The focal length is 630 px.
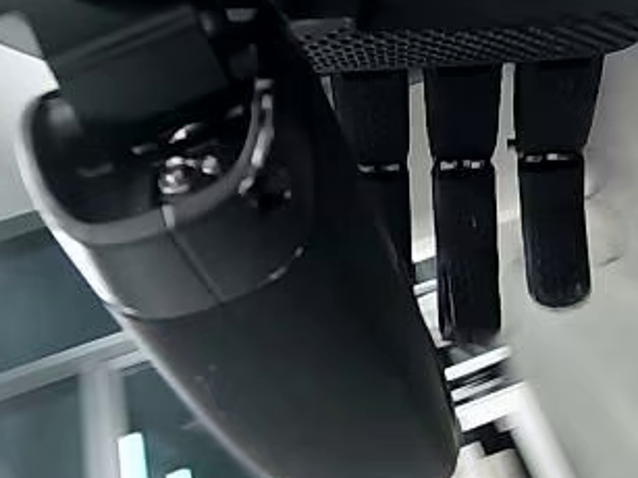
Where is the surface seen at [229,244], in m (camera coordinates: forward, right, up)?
(0.071, -0.010, -0.001)

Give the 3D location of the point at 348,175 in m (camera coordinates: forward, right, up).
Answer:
(0.079, 0.004, 0.008)

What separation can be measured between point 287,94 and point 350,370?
0.038 m

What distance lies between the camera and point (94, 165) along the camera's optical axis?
7.7cm

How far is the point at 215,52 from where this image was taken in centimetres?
6.7

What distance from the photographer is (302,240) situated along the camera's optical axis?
72 millimetres

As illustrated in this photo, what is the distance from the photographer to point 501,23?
0.238 ft

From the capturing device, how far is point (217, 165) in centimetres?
7.1

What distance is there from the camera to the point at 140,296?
88mm

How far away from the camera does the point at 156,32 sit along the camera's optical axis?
67 millimetres

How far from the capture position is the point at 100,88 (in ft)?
0.232

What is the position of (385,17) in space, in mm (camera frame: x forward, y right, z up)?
(73, 8, 26)

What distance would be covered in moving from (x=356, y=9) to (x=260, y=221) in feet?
0.088

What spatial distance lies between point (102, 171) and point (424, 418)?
11.3cm

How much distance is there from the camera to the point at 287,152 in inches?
2.74

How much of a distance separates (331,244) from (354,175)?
11 millimetres
